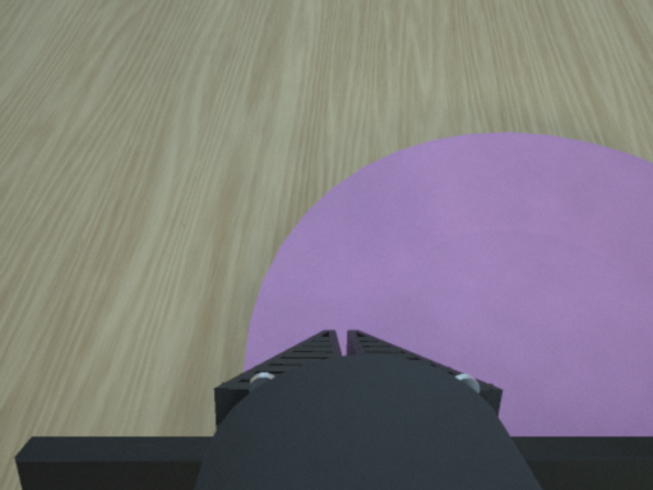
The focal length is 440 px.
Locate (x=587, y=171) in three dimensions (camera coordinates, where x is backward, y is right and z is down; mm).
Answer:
(-180, 107, -30)

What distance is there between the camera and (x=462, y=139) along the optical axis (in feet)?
0.625

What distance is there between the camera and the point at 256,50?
272 mm

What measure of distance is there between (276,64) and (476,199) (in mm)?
151

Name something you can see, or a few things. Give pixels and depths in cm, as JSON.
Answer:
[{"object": "plate", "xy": [487, 274], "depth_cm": 17.1}]

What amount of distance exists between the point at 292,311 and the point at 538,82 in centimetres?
18.4

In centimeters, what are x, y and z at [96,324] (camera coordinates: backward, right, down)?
(-17.9, -9.4, 3.3)

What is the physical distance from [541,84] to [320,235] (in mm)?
154

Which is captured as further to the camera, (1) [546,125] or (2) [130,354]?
(1) [546,125]

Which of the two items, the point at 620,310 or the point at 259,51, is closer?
the point at 620,310

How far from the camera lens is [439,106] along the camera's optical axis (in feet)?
0.756

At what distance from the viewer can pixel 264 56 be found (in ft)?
0.879

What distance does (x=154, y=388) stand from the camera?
6.40 inches

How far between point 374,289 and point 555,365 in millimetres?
68

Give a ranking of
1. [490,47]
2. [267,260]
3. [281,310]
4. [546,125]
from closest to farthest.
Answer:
1. [281,310]
2. [267,260]
3. [546,125]
4. [490,47]

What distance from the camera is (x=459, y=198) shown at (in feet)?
0.606

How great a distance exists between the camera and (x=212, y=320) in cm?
17.5

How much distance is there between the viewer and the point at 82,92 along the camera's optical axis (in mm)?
265
